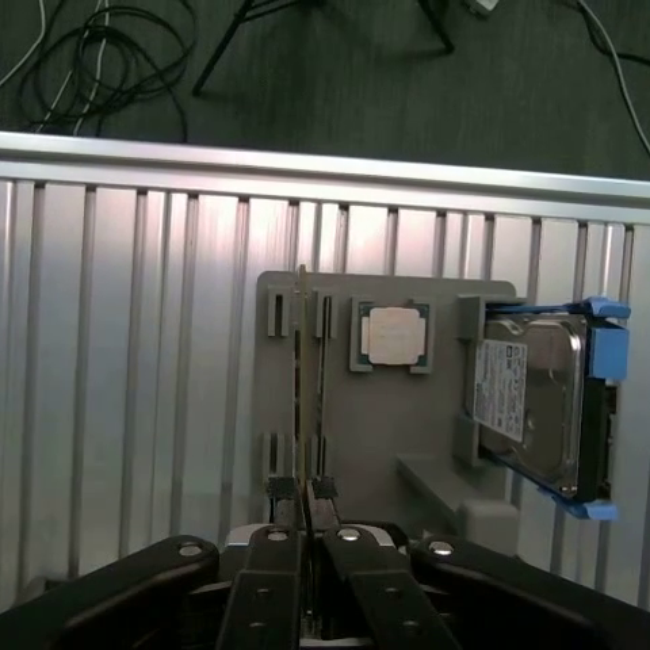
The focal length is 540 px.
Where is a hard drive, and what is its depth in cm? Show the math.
Location: (542, 412)
Edge pixels: (539, 483), (545, 314)
Apparent span = sqrt((545 - 539)^2 + (483 - 314)^2) = 169 px
Real span ≈ 10.0 cm
Depth = focal length * real span / apparent span = 540 * 10.0 / 169 = 32.0 cm
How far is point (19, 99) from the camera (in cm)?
122.8
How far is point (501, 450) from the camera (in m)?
0.359
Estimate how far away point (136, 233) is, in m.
0.419
